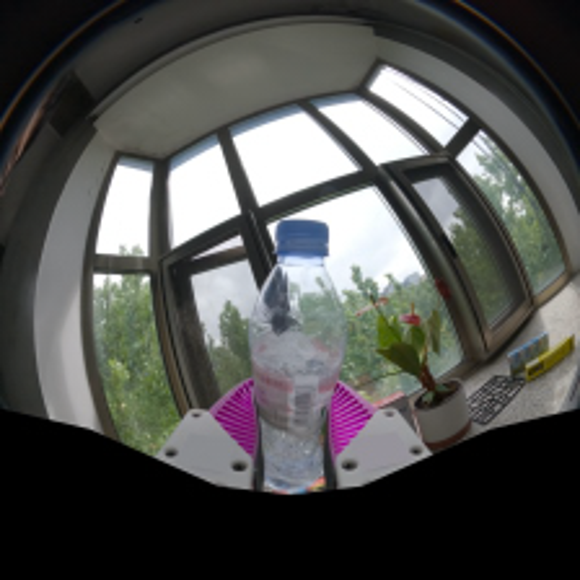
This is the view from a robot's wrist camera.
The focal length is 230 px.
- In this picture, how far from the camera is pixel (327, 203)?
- Roughly 1.109 metres.
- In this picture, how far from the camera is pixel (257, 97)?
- Roughly 1.329 metres.
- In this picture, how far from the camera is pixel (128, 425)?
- Roughly 0.646 metres.
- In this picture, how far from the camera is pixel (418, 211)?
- Roughly 0.890 metres.
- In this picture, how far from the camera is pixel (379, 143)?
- Roughly 1.188 metres.
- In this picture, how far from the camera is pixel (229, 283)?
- Roughly 1.028 metres.
